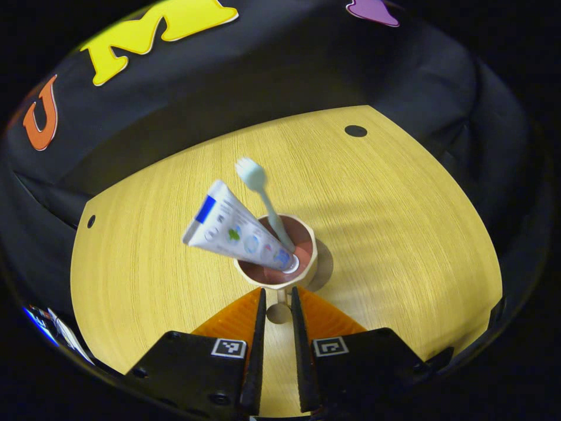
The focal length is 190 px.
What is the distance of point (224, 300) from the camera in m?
0.227

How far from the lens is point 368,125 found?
34.2 cm

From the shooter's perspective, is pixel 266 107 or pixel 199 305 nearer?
pixel 199 305

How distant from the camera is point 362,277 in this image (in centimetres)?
21.2

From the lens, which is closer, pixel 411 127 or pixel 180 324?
pixel 180 324

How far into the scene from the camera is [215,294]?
0.771 feet

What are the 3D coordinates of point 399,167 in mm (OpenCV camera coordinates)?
(213, -89, 281)

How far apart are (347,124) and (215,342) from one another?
441 millimetres

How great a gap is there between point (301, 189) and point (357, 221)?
105 mm

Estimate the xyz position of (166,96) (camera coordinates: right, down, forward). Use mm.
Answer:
(-202, -233, 228)

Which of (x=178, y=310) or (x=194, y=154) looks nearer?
(x=178, y=310)

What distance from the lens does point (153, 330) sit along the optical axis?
208 mm

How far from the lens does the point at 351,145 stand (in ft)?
1.053

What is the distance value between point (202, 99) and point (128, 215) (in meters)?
0.354

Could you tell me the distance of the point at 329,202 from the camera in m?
0.275

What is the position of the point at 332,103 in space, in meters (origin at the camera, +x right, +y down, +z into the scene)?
(0.119, -0.279, 0.357)

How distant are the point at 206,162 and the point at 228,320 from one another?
362mm

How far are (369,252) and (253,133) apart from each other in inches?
13.77

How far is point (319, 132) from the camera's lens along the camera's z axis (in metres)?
0.350

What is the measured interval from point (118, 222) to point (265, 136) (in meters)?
0.444

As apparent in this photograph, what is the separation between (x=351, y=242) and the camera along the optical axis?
0.783ft
